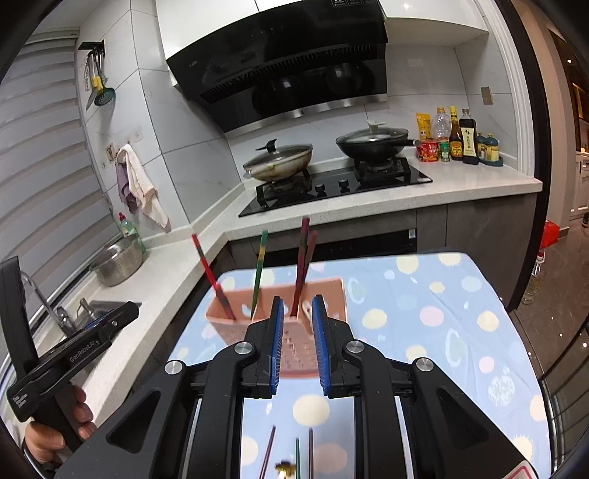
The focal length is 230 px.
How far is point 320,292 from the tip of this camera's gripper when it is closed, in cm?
17.8

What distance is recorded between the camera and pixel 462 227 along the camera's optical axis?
666mm

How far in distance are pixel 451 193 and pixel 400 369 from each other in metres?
0.747

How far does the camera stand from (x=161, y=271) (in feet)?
2.172

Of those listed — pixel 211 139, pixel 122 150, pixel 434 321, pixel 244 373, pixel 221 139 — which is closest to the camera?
pixel 244 373

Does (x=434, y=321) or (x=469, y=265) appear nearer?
(x=434, y=321)

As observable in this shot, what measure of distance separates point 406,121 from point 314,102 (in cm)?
50.8

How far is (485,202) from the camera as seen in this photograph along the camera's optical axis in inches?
23.46

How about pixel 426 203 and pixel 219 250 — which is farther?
pixel 219 250

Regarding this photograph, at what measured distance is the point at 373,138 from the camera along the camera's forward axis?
0.759m

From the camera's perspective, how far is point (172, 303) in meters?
0.510

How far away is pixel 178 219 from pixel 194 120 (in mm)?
499

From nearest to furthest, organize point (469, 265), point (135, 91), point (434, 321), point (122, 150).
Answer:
1. point (434, 321)
2. point (469, 265)
3. point (135, 91)
4. point (122, 150)

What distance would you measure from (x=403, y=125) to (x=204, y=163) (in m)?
1.044

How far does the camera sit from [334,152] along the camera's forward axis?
1158 mm

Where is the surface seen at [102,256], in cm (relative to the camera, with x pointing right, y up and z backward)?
(-84.3, -3.8, -72.6)

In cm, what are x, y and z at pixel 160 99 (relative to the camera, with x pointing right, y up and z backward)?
(-54.6, 59.6, -65.3)

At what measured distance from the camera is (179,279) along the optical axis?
0.581 meters

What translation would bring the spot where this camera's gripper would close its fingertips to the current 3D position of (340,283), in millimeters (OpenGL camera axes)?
(56, -10, -158)

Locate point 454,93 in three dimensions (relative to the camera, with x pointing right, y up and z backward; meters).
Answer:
(0.895, 0.871, -0.821)

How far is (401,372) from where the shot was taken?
0.219 ft

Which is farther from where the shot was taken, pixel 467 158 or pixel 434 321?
pixel 467 158

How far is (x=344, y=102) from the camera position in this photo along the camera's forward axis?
37.57 inches

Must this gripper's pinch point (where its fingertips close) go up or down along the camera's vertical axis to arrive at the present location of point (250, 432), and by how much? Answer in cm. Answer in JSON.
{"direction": "down", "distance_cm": 23.4}

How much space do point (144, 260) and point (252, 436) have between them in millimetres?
839

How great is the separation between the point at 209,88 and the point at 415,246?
1.069 m

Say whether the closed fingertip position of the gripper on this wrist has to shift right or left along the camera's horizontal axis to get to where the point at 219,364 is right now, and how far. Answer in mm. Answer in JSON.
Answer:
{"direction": "left", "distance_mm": 27}
